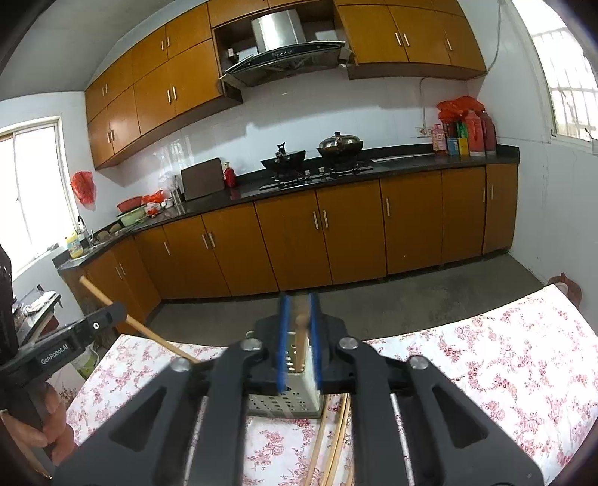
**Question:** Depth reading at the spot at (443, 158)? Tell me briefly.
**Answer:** Somewhere near 1.30 m.

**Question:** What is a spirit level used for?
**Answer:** A spirit level is used to check whether a surface is perfectly horizontal or vertical.

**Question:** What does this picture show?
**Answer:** It shows a gripper's view of a home kitchen, with a perforated container and wooden sticks on a table in front of brown cabinets and a stove.

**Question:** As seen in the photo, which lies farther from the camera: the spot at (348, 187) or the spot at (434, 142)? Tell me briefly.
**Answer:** I think the spot at (434, 142).

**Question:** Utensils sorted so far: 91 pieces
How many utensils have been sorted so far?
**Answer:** 91 pieces

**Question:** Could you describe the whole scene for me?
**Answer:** This is a kitchen with brown cabinets above and below a dark countertop, where two pans sit on a gas stove under a range hood. In the foreground, a table with a floral cloth holds a perforated container and some wooden sticks. Black gripper jaws reach in from the bottom, and a hand holds another gripper device at the left.

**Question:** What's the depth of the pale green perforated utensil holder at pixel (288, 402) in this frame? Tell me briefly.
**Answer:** Roughly 0.25 m from the viewpoint.

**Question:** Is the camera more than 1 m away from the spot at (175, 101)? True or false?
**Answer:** true

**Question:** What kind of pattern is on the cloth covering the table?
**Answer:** Pink and red flowers on white

